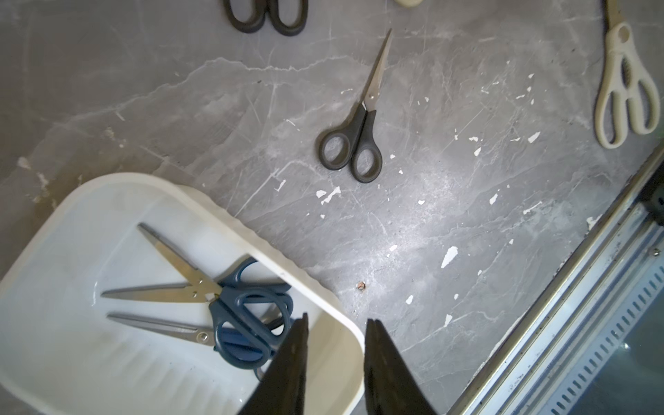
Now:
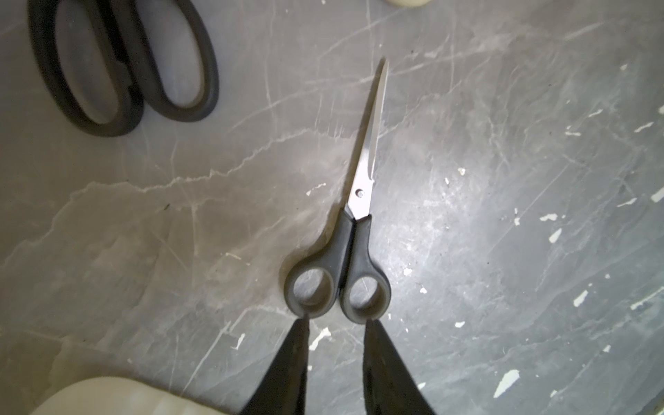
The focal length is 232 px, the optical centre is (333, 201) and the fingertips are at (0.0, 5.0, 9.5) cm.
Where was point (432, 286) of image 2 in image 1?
[406, 170]
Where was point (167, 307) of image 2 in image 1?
[240, 149]
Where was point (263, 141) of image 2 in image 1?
[322, 56]
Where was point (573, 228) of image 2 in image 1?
[487, 149]
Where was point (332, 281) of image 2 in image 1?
[348, 148]
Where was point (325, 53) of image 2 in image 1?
[362, 19]
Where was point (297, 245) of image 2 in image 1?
[330, 123]
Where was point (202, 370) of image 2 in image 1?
[251, 203]
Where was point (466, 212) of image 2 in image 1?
[428, 124]
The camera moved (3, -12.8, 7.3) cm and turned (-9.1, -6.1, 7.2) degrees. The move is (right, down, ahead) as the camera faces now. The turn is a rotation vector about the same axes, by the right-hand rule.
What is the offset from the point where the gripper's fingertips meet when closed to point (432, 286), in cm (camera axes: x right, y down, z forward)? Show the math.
Match in image 1: (406, 170)
Lens distortion: small
Without the rotation = (406, 170) rotated by (9.1, 6.1, -7.2) degrees = (430, 118)
Disparity in y = 118 - 286 = -168 px
Pixels from centre = 118 - 201 = -83 px
Depth = (focal length * move down - pixels from centre * move ahead) / disparity = (232 * (-12.8) - (-83) * 7.3) / (-168) = (-2969.6 - (-605.9)) / (-168) = -2363.7 / (-168) = 14.1 cm
Right of the camera: about 6.0 cm
Down from the camera: about 4.8 cm
Offset = (right, down, depth) - fingertips = (6.0, 4.8, 14.1) - (0.0, 5.0, 9.5) = (6.0, -0.2, 4.6) cm
If I closed now, would that point be between the fingertips? no
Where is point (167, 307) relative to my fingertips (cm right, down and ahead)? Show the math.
Match in image 1: (240, 149)
Lens distortion: small
Without the rotation = (240, 149) rotated by (9.1, 6.1, -7.2) degrees = (256, 122)
Disparity in y = 122 - 307 = -185 px
Pixels from centre = 122 - 201 = -79 px
Depth = (focal length * move down - pixels from centre * move ahead) / disparity = (232 * (-12.8) - (-79) * 7.3) / (-185) = (-2969.6 - (-576.7)) / (-185) = -2392.9 / (-185) = 12.9 cm
Right of the camera: about -9.3 cm
Down from the camera: about 5.5 cm
Offset = (right, down, depth) - fingertips = (-9.3, 5.5, 12.9) - (0.0, 5.0, 9.5) = (-9.3, 0.5, 3.4) cm
If I closed now, would that point be between the fingertips? no
